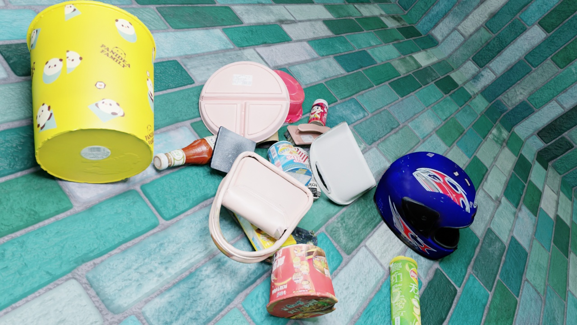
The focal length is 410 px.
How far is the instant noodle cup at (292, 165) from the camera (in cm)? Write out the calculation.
Edge pixels: (268, 149), (312, 177)
Physical size ≈ 13.2 cm
Size in pixels = √((312 - 268)² + (177 - 149)²) = 52 px
Distance from the camera = focal length · physical size / size in pixels = 410 · 13.2 / 52 = 104.1 cm
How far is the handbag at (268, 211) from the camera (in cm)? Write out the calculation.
Edge pixels: (281, 170), (226, 255)
Physical size ≈ 20.8 cm
Size in pixels = √((281 - 226)² + (255 - 170)²) = 101 px
Distance from the camera = focal length · physical size / size in pixels = 410 · 20.8 / 101 = 84.4 cm
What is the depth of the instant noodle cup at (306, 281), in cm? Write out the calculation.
Edge pixels: (301, 243), (301, 318)
Physical size ≈ 14.7 cm
Size in pixels = 318 - 243 = 75 px
Distance from the camera = focal length · physical size / size in pixels = 410 · 14.7 / 75 = 80.4 cm
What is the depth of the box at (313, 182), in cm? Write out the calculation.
Edge pixels: (298, 146), (317, 199)
Physical size ≈ 14.9 cm
Size in pixels = √((317 - 298)² + (199 - 146)²) = 56 px
Distance from the camera = focal length · physical size / size in pixels = 410 · 14.9 / 56 = 109.1 cm
